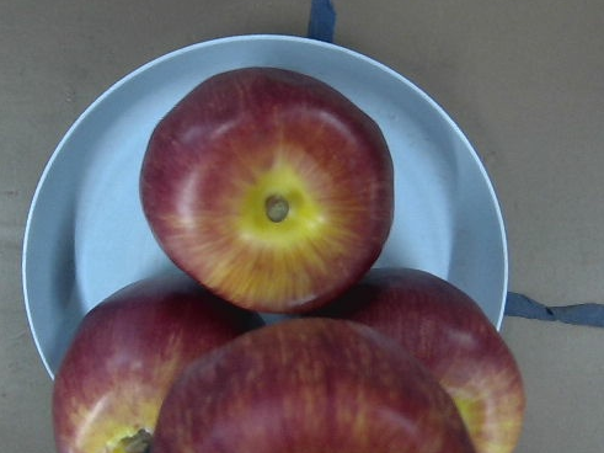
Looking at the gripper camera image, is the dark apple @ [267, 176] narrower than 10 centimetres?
Yes
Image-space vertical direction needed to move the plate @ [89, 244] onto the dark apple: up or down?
up
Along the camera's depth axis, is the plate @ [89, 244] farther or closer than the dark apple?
farther
